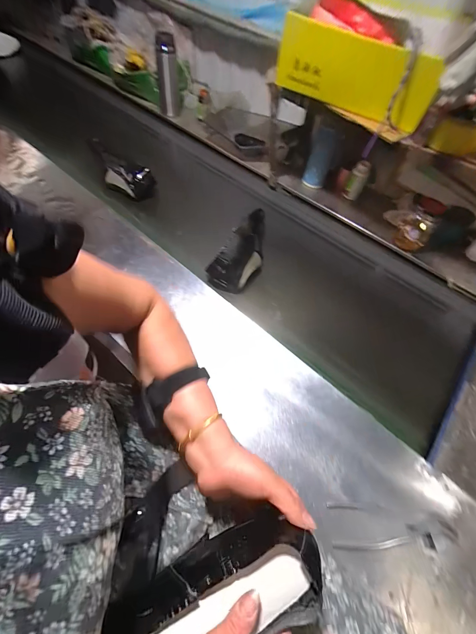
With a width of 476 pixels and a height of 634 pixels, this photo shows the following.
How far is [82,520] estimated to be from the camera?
0.186m

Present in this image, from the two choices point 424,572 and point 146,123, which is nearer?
point 424,572

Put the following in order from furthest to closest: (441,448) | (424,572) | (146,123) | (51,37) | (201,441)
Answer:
1. (51,37)
2. (146,123)
3. (441,448)
4. (424,572)
5. (201,441)

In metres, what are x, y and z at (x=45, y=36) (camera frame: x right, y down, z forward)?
(-0.971, -1.417, 1.386)

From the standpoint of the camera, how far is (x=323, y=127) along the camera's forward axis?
0.740 metres

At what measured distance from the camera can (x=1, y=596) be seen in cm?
14.6

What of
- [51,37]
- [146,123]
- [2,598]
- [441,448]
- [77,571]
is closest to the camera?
[2,598]

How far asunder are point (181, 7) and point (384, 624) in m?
1.467

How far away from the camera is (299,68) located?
605 mm

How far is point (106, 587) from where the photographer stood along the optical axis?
197 millimetres

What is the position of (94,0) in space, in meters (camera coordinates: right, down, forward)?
(-0.513, -1.132, 0.981)

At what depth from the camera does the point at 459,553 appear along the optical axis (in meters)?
0.403

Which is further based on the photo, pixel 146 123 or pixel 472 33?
pixel 146 123

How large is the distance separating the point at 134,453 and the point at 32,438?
0.204 meters

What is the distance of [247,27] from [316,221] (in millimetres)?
612

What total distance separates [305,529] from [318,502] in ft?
0.553

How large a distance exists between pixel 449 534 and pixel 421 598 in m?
0.095

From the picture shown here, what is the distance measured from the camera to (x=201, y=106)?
1040mm

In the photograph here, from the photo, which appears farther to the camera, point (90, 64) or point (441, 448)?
point (90, 64)

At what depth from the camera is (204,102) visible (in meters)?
1.023

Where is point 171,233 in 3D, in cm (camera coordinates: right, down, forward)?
(-19.9, -25.1, 82.3)

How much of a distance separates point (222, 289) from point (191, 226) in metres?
0.597

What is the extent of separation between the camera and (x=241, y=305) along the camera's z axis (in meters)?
0.646
